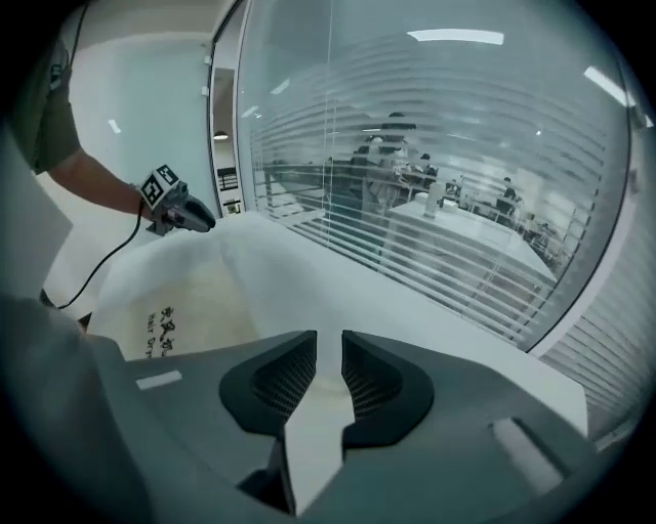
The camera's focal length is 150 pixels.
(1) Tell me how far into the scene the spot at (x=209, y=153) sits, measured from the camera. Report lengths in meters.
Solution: approximately 1.058 m
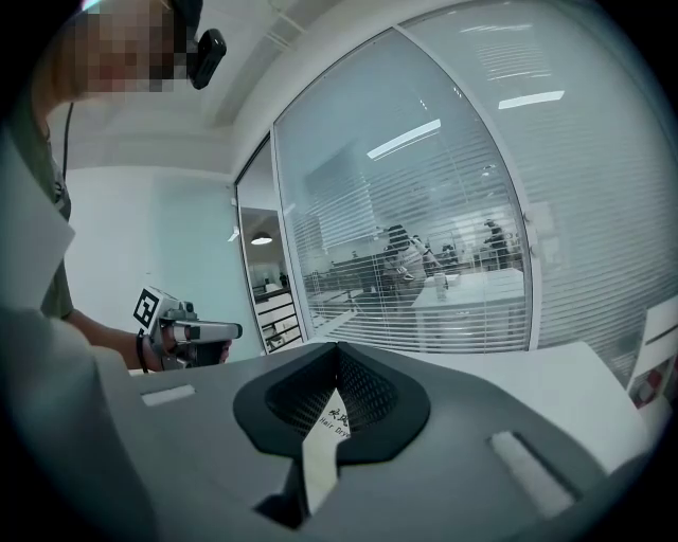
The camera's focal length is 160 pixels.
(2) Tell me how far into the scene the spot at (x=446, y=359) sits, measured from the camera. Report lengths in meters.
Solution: approximately 0.436 m
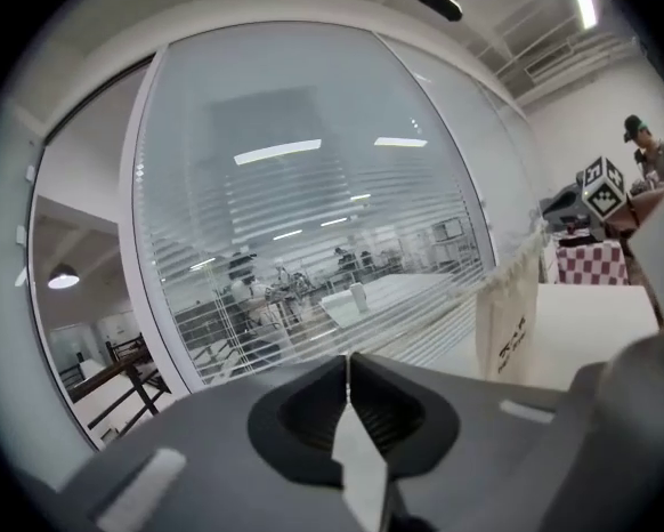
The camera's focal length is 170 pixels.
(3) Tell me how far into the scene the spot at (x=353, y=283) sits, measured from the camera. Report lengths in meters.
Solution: approximately 0.399 m
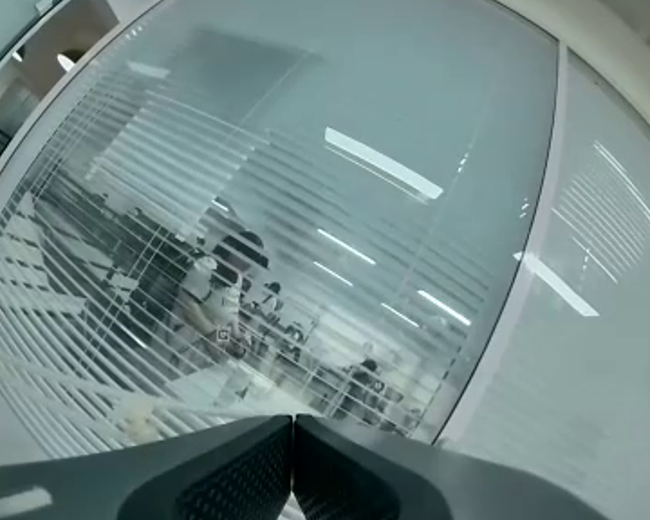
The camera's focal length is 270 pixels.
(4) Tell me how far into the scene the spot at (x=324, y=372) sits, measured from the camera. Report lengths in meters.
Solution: approximately 0.357 m
